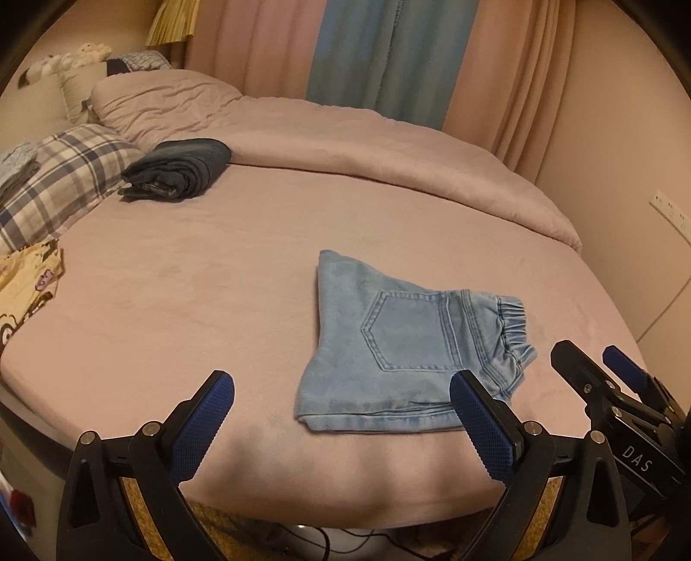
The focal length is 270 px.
Prompt: Camera distance of point <457, 101>? No need to be exact.
Response: 106 cm.

Prompt: Tell me how far into the scene point <407, 439> sits, measured from the camera. No need to be exact.
Response: 21 cm.

Prompt: Is point <410, 271> more than 25 cm from where the picture was taken?
Response: Yep.

Prompt: In this picture, how far from the camera is point <419, 509>? No need to be exact.
Response: 16 cm.

Prompt: Does point <410, 187> appear closer to the camera than point <145, 430> in this picture?
Response: Nope.

Prompt: Find the distance between point <410, 271> and point <410, 187>. No need to be exact.
Response: 37 cm.

